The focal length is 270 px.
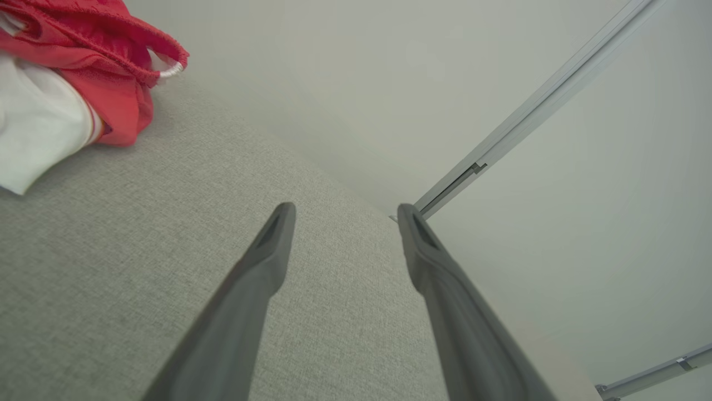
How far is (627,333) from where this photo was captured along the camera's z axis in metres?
0.884

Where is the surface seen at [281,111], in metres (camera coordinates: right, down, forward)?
(-0.185, -0.203, 0.679)

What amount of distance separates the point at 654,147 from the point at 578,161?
168 millimetres

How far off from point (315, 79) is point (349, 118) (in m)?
0.120

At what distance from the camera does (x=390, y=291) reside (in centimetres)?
30.2

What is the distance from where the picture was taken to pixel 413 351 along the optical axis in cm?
26.1

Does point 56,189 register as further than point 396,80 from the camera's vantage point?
No

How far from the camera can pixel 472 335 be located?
0.058 metres

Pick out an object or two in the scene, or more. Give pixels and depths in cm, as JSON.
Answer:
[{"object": "garment", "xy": [75, 81], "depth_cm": 17.8}]

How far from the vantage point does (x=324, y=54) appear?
1.992 ft

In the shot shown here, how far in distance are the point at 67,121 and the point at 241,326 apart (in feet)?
0.668

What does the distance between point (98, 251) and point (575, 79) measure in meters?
0.801

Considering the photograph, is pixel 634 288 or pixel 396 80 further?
pixel 634 288

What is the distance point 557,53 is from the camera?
548mm

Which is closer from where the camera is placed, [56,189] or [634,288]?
[56,189]

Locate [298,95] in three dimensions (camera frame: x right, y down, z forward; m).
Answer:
(-0.138, -0.235, 0.657)

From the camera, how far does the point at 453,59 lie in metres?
0.579

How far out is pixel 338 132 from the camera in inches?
26.98
